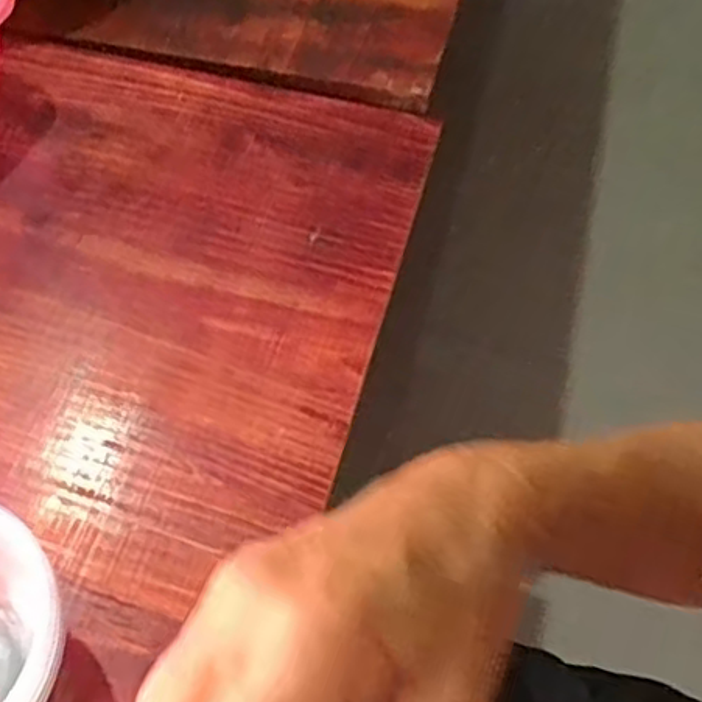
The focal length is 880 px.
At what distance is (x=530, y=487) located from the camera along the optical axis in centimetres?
24.6

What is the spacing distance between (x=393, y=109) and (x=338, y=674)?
48.8 centimetres

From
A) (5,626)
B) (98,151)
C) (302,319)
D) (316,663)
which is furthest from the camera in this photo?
(98,151)

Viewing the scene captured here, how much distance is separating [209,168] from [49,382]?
189 millimetres

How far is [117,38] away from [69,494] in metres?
0.373

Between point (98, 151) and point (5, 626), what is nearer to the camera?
point (5, 626)

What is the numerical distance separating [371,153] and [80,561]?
32.8cm

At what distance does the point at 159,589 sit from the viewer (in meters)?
0.427

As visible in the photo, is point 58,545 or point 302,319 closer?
point 58,545

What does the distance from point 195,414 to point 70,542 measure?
0.315ft

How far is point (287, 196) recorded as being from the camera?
57.4 cm

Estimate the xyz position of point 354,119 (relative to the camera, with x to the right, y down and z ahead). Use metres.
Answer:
(0.001, -0.163, 0.618)

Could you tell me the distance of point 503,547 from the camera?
0.762ft

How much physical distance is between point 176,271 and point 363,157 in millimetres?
155

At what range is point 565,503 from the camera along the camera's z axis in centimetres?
25.1

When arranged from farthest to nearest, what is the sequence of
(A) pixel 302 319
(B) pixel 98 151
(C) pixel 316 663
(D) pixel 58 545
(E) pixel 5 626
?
1. (B) pixel 98 151
2. (A) pixel 302 319
3. (D) pixel 58 545
4. (E) pixel 5 626
5. (C) pixel 316 663

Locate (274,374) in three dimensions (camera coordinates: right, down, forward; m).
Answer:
(-0.044, 0.013, 0.496)

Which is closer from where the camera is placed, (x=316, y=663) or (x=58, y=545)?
(x=316, y=663)

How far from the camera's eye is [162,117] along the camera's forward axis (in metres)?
0.603

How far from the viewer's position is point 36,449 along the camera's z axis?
0.464 meters

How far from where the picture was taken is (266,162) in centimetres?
59.1

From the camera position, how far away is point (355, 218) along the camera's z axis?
56.5 cm

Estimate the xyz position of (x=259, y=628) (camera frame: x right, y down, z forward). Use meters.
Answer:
(-0.022, 0.065, 0.208)
